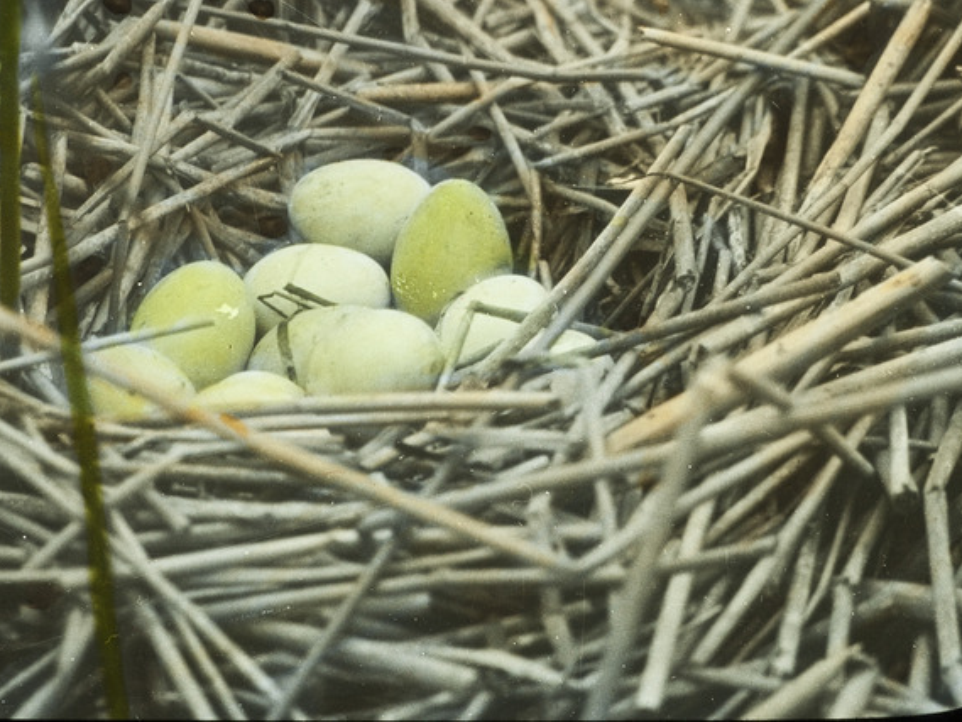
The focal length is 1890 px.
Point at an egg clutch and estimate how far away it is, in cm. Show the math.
Position in the image: (335, 301)
Edges: (92, 376), (508, 247)
Size in pixels = √((508 - 92)² + (376 - 247)²) = 436 px
Physical size ≈ 29.0 cm
Distance = focal length × physical size / size in pixels = 1890 × 29.0 / 436 = 125.7 cm
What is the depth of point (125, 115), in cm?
126.2
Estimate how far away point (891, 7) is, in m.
1.290
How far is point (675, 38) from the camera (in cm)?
128.5
